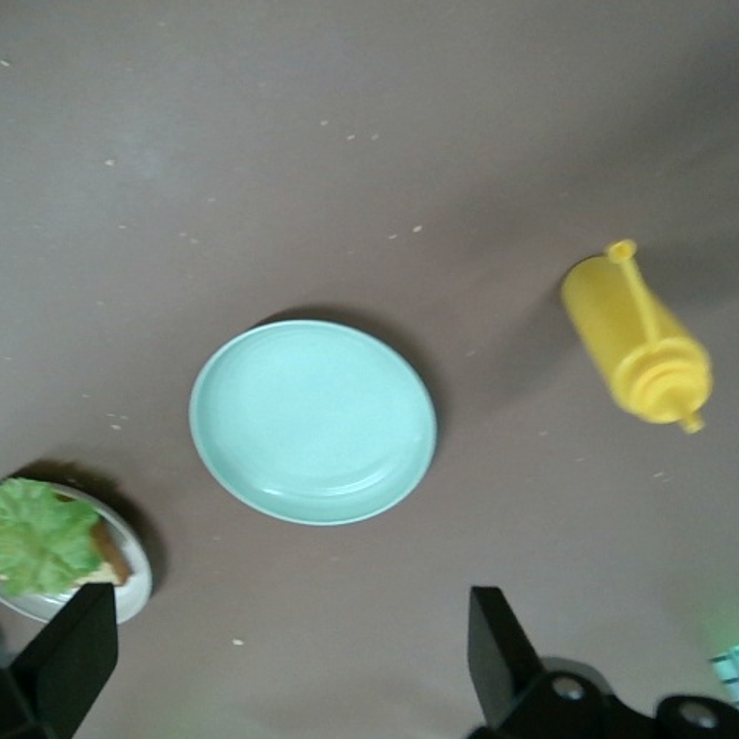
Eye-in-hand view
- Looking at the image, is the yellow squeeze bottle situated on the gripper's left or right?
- right
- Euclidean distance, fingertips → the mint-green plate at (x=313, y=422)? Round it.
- 35 cm
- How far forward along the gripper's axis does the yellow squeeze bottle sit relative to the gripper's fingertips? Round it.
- 15 cm
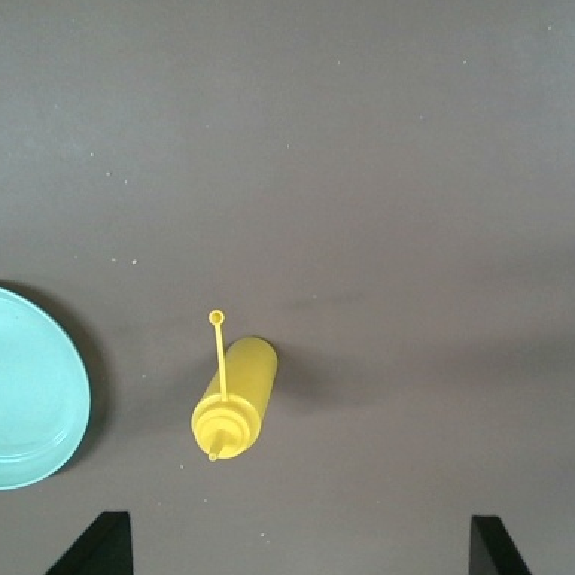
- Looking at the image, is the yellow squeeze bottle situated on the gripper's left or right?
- left
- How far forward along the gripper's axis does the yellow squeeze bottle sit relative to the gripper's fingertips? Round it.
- 22 cm
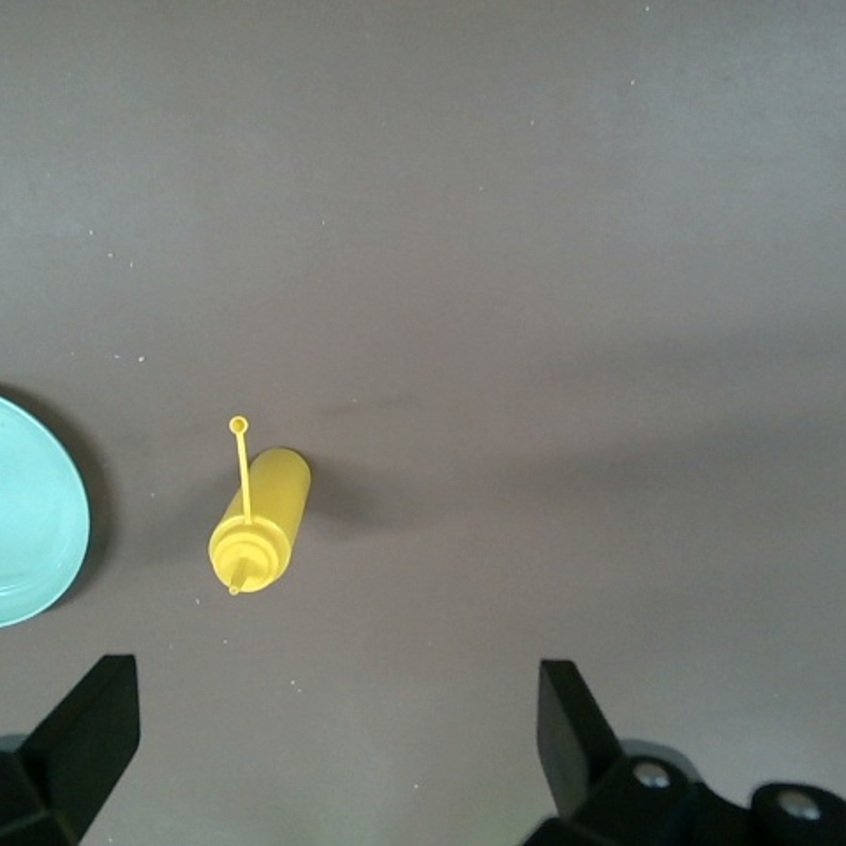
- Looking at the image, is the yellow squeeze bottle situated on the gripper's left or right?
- left
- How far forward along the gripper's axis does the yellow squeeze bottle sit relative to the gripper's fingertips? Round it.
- 22 cm
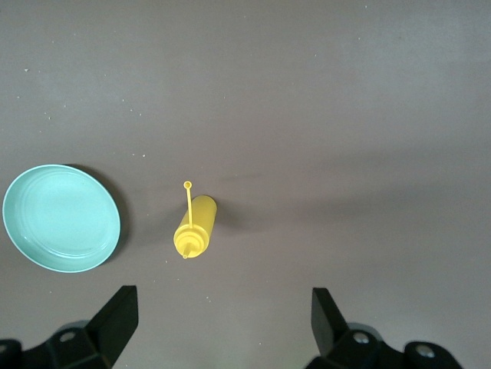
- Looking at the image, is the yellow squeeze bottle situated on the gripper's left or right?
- left
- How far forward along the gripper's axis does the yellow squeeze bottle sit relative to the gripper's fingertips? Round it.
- 22 cm
